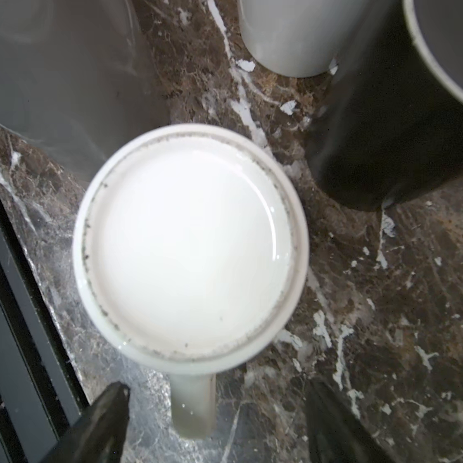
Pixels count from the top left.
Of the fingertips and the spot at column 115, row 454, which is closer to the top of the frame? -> the fingertips
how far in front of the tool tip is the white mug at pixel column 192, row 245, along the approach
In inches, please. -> 0.7 in
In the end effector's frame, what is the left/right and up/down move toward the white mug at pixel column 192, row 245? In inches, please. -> 0.3 in left; 1.8 in up
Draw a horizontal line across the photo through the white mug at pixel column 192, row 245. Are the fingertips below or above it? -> below
